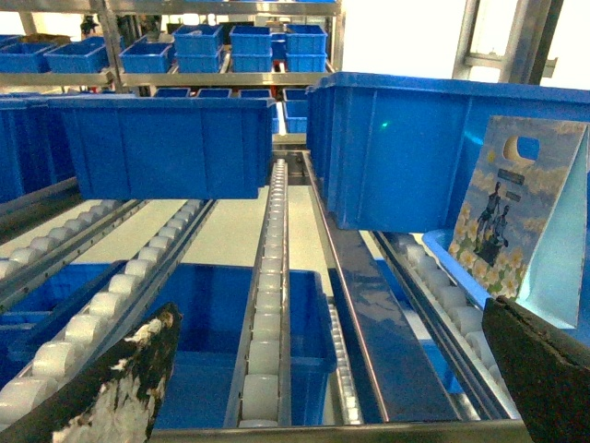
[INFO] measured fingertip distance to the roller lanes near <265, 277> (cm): 30
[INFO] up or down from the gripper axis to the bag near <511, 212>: down
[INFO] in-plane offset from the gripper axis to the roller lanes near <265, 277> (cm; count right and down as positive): (-5, 17)
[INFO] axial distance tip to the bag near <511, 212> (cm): 19
